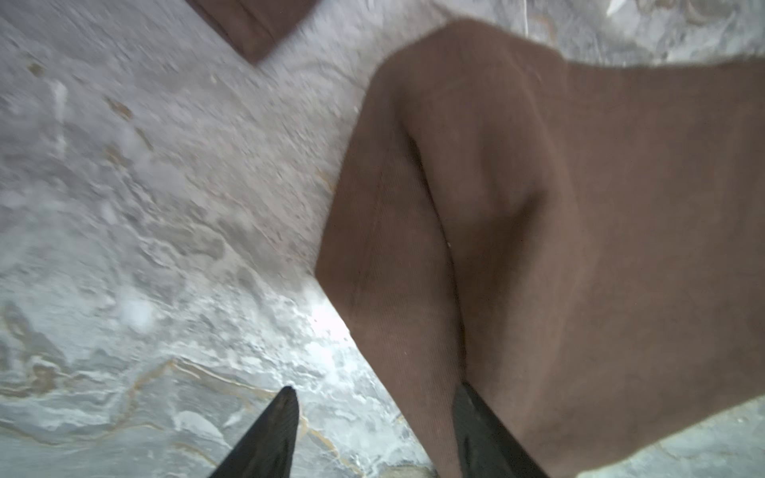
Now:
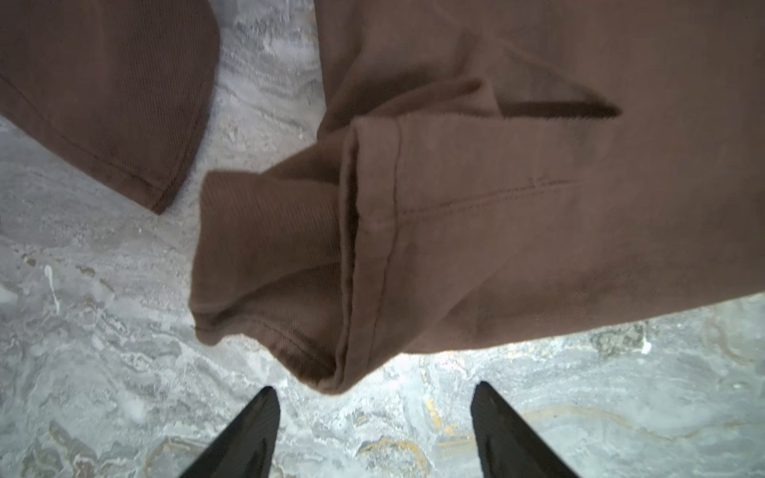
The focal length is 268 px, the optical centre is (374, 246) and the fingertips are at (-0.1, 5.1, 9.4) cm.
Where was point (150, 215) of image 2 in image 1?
[233, 63]
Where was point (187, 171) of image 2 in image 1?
[296, 25]
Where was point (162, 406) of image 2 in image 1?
[177, 317]
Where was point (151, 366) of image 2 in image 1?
[177, 263]
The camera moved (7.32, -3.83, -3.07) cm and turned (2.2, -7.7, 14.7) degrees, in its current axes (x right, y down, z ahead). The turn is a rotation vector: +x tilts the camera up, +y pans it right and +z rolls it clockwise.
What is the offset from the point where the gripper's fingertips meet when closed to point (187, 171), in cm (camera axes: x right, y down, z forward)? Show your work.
Match in image 1: (296, 25)
Lens distortion: small
With the camera's turn undone = (296, 25) rotated by (-2.2, 7.7, -14.7) degrees = (287, 71)
Disparity in x = 287 - 187 = 100 px
Pixels from centre = 287 - 374 = -87 px
Depth = (focal length * move right - pixels from centre * move ahead) / disparity = (268 * 7.32 - (-87) * (-3.07)) / 100 = (1961.76 - 267.09) / 100 = 1694.67 / 100 = 16.9 cm
Right of the camera: about -11.8 cm
Down from the camera: about -4.5 cm
Offset = (right, down, depth) - fingertips = (-11.8, -4.5, 16.9) - (-0.1, 5.1, 9.4) = (-11.7, -9.6, 7.5) cm
Between the fingers? no
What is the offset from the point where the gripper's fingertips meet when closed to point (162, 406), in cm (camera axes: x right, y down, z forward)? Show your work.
Match in image 1: (177, 317)
Lens distortion: small
With the camera's turn undone = (177, 317) rotated by (-2.2, 7.7, -14.7) degrees = (249, 362)
Disparity in x = 249 - 162 = 87 px
Pixels from centre = 249 - 374 = -125 px
Depth = (focal length * move right - pixels from centre * move ahead) / disparity = (268 * 7.32 - (-125) * (-3.07)) / 87 = (1961.76 - 383.75) / 87 = 1578.01 / 87 = 18.1 cm
Right of the camera: about -14.3 cm
Down from the camera: about 10.1 cm
Offset = (right, down, depth) - fingertips = (-14.3, 10.1, 18.1) - (-0.1, 5.1, 9.4) = (-14.2, 5.0, 8.7) cm
Between the fingers? no
